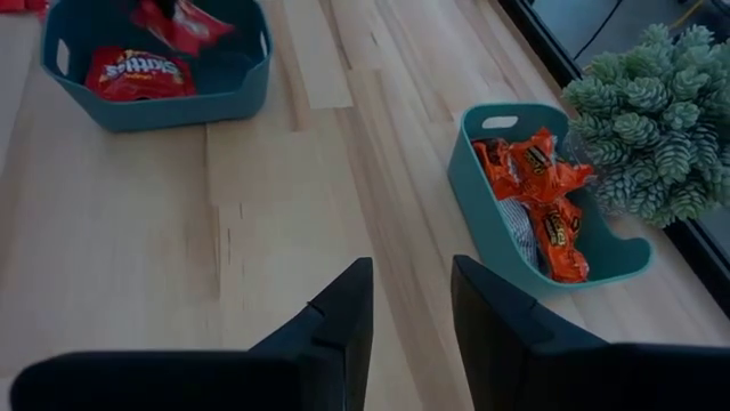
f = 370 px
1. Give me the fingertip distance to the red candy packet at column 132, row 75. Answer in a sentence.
From the end effector fingertips to the red candy packet at column 132, row 75 it is 30.1 cm.
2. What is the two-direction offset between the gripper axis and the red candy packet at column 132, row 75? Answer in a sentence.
In gripper coordinates, pointing the fingers straight at the red candy packet at column 132, row 75 calls for a shift of 20.2 cm left and 5.2 cm up.
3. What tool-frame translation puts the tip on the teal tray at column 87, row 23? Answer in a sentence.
The fingertips will meet the teal tray at column 87, row 23 after a gripper-frame move of 23.8 cm left, 9.1 cm up and 23.2 cm forward.
